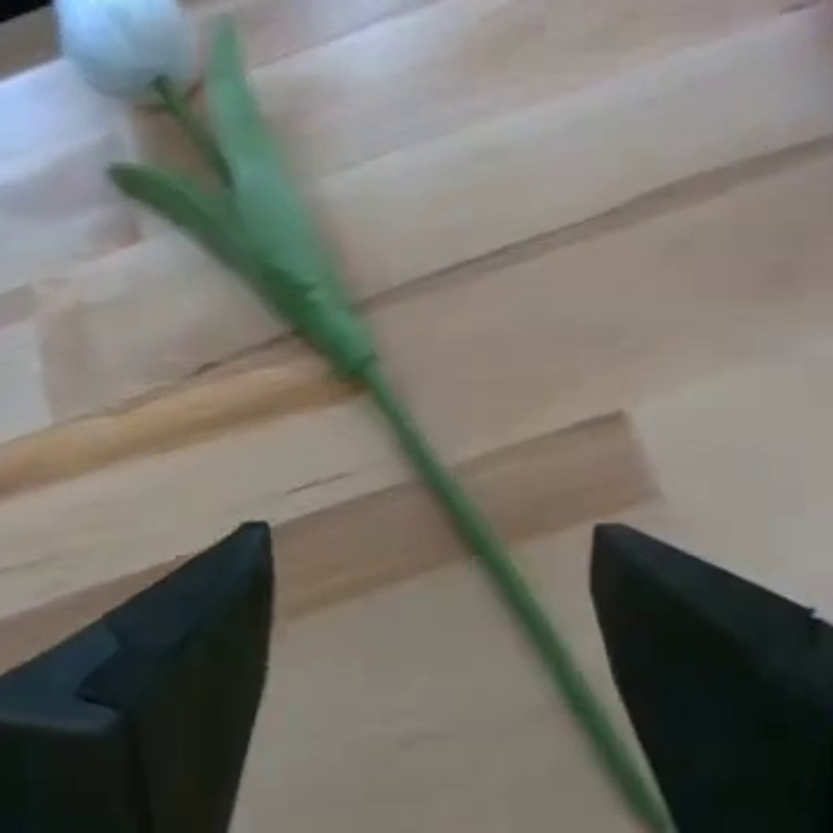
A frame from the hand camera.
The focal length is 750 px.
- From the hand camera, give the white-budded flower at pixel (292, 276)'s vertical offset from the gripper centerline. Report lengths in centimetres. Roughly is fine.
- Around 3 cm up, I think.
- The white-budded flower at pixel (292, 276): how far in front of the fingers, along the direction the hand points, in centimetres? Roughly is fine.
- The white-budded flower at pixel (292, 276) is 9 cm ahead.
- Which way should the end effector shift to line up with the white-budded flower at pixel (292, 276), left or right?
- left
